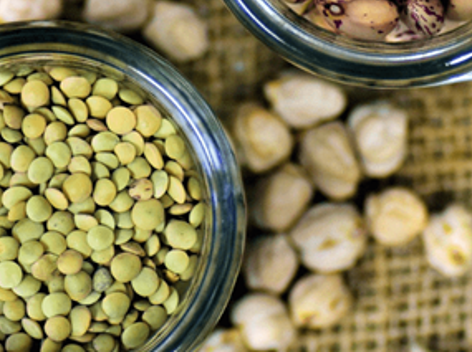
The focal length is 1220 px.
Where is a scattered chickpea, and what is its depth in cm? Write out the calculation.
Location: (305, 99)
Endpoints: (264, 93), (346, 104)
Apparent size = sqrt((346 - 264)^2 + (104 - 93)^2) = 83 px
Actual size: about 1.6 cm
Distance from the camera = focal length * actual size / apparent size = 1220 * 1.6 / 83 = 23.5 cm
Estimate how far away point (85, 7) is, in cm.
22.8
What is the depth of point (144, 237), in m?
0.201
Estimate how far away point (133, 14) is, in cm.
22.5
